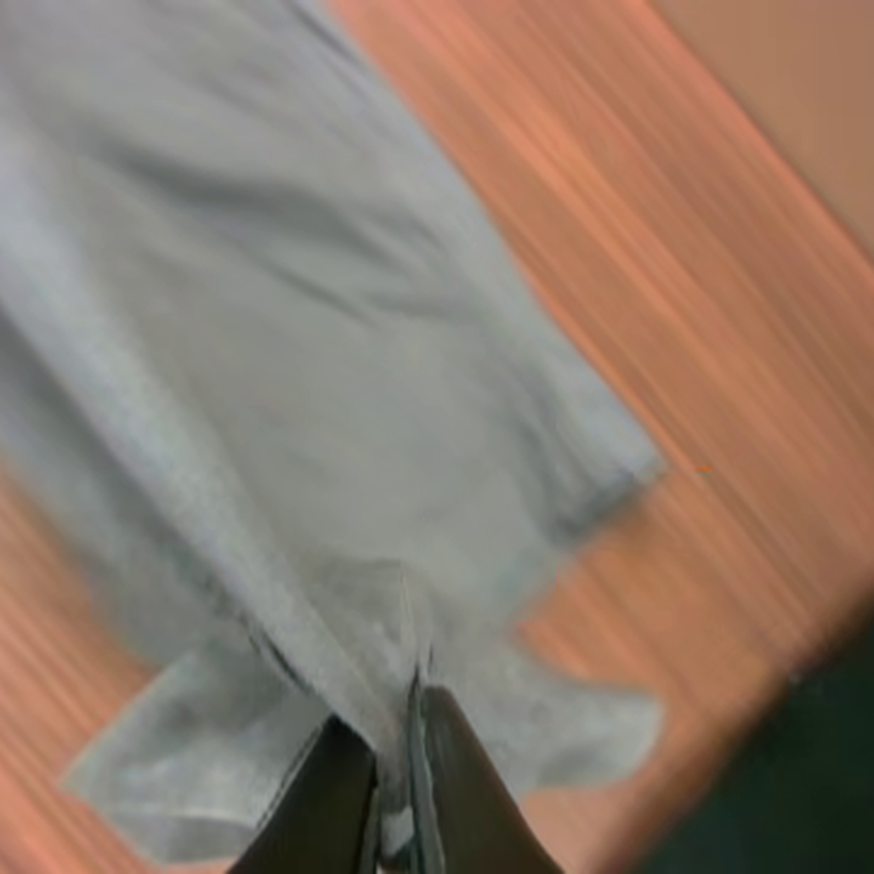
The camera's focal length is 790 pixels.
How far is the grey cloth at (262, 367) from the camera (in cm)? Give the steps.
Real span: about 28.2 cm
Endpoints: (8, 463), (515, 272)
Apparent span = sqrt((515 - 8)^2 + (463 - 272)^2) = 542 px
Depth = focal length * real span / apparent span = 790 * 28.2 / 542 = 41.1 cm
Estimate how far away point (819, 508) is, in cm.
49.1
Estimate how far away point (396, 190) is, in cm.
44.1
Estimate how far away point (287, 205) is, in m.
0.415
